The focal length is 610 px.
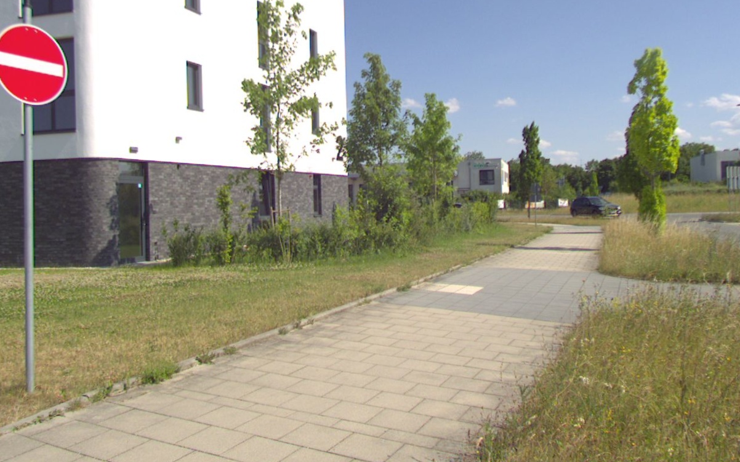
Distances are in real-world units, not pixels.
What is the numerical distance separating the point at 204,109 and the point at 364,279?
11.6m

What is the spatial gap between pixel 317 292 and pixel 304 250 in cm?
498

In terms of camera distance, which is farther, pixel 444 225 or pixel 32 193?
pixel 444 225

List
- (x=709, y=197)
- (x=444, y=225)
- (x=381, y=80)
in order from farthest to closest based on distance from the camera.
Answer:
1. (x=709, y=197)
2. (x=444, y=225)
3. (x=381, y=80)

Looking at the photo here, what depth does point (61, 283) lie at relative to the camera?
12.0 m

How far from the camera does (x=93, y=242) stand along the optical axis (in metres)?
16.0

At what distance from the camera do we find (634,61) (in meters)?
19.3

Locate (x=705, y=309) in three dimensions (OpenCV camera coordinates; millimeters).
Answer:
(3542, 803, 6787)

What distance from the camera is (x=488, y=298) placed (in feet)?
31.7

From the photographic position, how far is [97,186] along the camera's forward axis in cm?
1603

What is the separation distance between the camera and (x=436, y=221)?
22269mm

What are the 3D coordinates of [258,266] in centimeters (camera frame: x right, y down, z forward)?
(-247, 76, 1360)

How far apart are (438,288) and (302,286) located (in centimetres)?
230

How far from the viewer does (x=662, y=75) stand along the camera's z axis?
18.9 meters

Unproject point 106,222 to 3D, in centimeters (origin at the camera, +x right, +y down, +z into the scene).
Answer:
(-709, -22, 1615)

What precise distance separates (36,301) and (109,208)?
7.23 metres

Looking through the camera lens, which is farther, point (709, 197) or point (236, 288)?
point (709, 197)

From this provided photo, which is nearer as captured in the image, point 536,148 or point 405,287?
point 405,287

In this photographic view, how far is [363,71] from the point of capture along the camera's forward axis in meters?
21.6

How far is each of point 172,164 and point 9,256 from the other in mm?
5109

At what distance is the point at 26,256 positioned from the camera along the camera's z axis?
16.4m

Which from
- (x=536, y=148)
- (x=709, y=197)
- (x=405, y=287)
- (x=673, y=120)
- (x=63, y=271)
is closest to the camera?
(x=405, y=287)

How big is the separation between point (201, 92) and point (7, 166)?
6.30 meters
